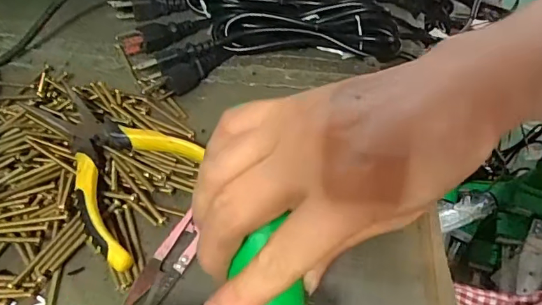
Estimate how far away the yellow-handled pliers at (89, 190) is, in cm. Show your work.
Edge pixels: (65, 86), (122, 271)
Real size parallel to the image plane ≈ 12.8 cm
Size in pixels = √((122 - 65)² + (271 - 86)²) = 194 px
Focal length ≈ 460 px
Distance = focal length × real size / size in pixels = 460 × 12.8 / 194 = 30.4 cm
